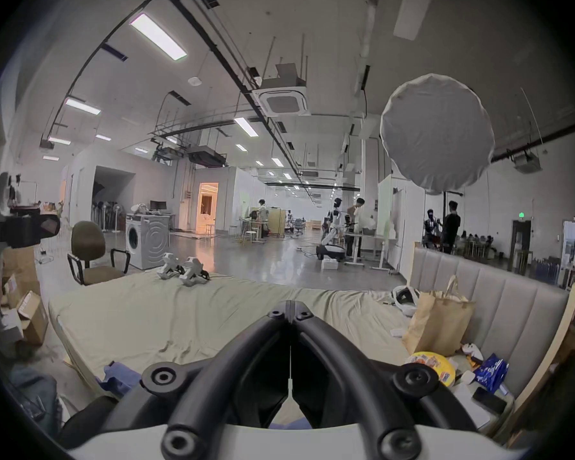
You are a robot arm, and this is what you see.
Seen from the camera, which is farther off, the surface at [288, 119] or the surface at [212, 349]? I'd go with the surface at [288, 119].
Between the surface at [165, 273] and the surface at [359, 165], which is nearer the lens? The surface at [165, 273], it seems.
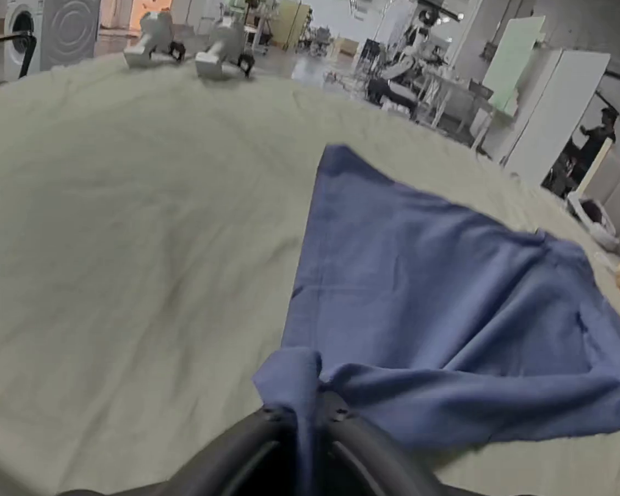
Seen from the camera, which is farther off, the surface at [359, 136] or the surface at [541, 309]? I'd go with the surface at [359, 136].
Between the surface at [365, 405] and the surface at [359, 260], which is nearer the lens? The surface at [365, 405], it seems.
